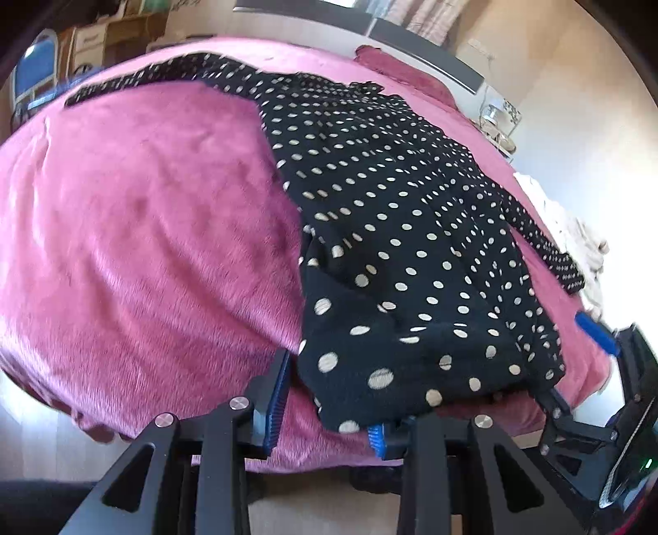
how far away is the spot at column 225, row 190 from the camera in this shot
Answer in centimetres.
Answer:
14.9 cm.
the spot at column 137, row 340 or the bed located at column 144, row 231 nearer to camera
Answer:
The spot at column 137, row 340.
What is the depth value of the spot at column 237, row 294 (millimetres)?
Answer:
116 mm.
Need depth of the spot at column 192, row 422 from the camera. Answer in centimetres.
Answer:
6.5 cm.
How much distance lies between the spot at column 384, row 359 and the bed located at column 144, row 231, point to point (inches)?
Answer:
5.5 in.
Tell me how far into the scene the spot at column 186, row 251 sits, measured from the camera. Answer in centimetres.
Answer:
11.8 cm.
